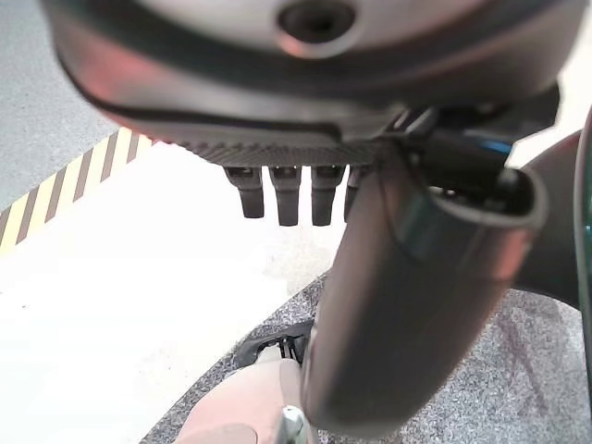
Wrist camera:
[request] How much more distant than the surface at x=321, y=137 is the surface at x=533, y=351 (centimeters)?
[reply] 43.3 cm
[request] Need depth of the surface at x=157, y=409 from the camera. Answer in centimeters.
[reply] 46.6 cm
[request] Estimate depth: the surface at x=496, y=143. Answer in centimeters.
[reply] 5.7 cm
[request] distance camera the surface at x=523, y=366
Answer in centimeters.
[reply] 48.8 cm
